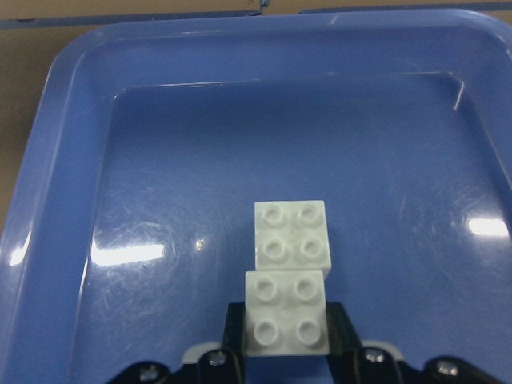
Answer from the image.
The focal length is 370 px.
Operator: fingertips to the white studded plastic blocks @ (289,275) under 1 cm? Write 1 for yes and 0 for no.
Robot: 0
